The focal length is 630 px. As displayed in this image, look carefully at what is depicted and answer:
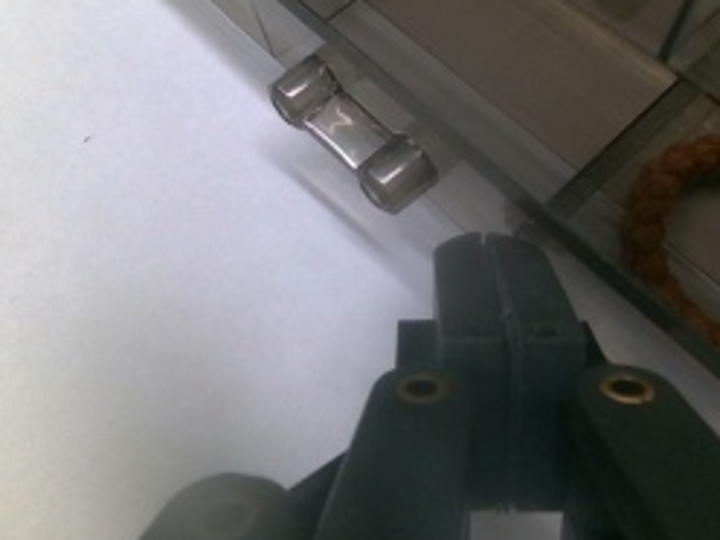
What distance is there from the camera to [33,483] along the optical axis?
0.118 meters

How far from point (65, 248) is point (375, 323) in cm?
6.6

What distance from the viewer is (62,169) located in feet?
0.466

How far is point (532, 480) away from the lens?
0.072 m

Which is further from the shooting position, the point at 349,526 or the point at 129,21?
the point at 129,21

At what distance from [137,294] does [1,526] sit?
1.76 inches

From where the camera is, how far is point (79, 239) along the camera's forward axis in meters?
0.135

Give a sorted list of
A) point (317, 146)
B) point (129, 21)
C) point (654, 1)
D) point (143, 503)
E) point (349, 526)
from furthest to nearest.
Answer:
point (129, 21)
point (317, 146)
point (143, 503)
point (654, 1)
point (349, 526)

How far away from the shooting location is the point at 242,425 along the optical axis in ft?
0.382

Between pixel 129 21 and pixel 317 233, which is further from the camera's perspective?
pixel 129 21

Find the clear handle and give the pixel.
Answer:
(349, 135)

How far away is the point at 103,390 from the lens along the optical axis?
0.123m

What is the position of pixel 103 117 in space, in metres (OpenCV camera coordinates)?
(-0.057, -0.034, 0.146)

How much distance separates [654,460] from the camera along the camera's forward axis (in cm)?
5.4

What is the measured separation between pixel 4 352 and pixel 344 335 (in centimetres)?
6.5

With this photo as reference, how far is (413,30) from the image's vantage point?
13.2cm

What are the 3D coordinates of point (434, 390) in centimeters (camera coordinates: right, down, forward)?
(0.8, 1.3, 6.8)

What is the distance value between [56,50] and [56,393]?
3.24 inches
